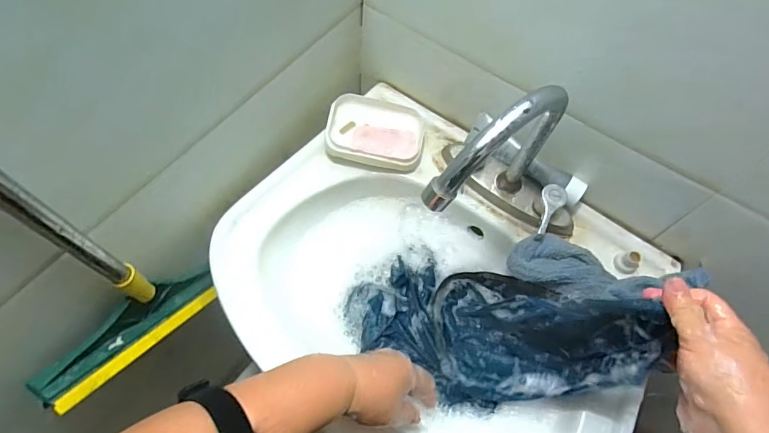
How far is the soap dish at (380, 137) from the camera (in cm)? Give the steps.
Opposite edges: (327, 121), (423, 145)
Real size ≈ 12.5 cm
Apparent size = √((423 - 327)² + (145 - 121)²) = 99 px
Focal length ≈ 450 px
Distance from the camera = focal length × real size / apparent size = 450 × 12.5 / 99 = 56.8 cm
